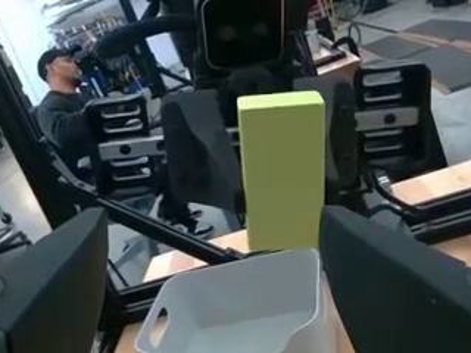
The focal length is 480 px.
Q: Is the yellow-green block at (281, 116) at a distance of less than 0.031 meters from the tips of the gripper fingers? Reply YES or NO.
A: NO
